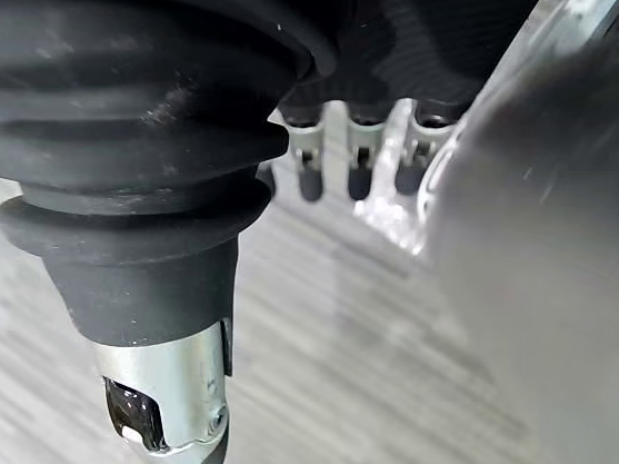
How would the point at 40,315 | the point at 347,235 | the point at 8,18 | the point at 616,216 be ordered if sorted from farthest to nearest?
1. the point at 40,315
2. the point at 347,235
3. the point at 616,216
4. the point at 8,18

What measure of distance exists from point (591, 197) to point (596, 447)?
4.47 inches

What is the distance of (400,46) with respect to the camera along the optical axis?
7.9cm

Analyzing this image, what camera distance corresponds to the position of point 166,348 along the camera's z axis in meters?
0.065

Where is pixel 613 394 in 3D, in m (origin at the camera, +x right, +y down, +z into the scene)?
(0.125, 0.067, 0.129)

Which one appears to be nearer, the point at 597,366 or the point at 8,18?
the point at 8,18

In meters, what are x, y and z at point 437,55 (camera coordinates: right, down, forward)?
(0.031, -0.042, 0.082)

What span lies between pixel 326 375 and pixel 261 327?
17.0 centimetres

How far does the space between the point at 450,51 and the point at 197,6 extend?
6.2cm

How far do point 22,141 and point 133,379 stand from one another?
4.6cm

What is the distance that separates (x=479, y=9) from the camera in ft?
0.239

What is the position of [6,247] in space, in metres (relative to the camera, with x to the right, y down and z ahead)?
(-0.752, 0.040, 0.843)

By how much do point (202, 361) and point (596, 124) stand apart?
0.598ft

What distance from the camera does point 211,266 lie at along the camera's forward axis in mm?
69

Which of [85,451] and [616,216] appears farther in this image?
[85,451]

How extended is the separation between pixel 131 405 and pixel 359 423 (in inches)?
29.35

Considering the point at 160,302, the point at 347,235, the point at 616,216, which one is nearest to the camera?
the point at 160,302

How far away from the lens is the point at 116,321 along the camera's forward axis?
0.063 m

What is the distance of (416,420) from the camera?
656 mm

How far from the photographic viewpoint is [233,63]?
0.172 ft

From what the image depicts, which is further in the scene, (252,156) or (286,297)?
(286,297)

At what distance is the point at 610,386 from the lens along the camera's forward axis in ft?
0.428

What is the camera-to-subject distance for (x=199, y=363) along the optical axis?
0.071 m
